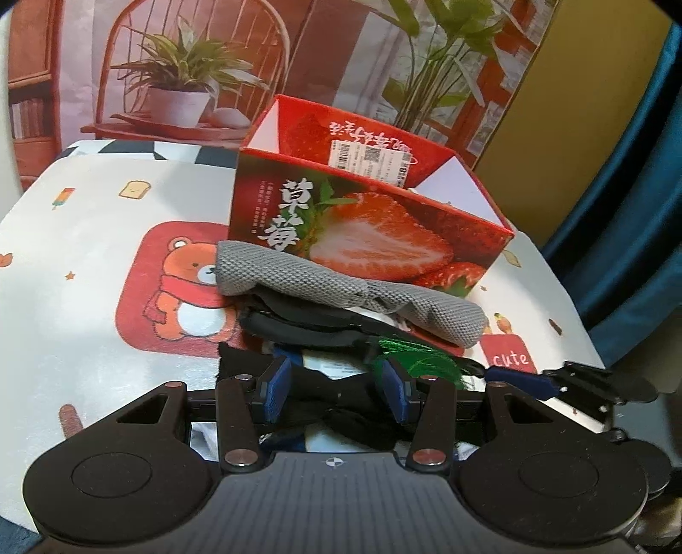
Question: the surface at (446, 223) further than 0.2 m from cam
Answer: Yes.

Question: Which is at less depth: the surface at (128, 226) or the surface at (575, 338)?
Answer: The surface at (128, 226).

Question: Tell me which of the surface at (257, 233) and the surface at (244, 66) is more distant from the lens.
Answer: The surface at (244, 66).

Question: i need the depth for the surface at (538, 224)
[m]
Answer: 0.715 m.

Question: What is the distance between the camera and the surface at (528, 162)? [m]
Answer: 0.646 m.

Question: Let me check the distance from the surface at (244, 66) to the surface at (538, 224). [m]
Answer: 0.800 m.

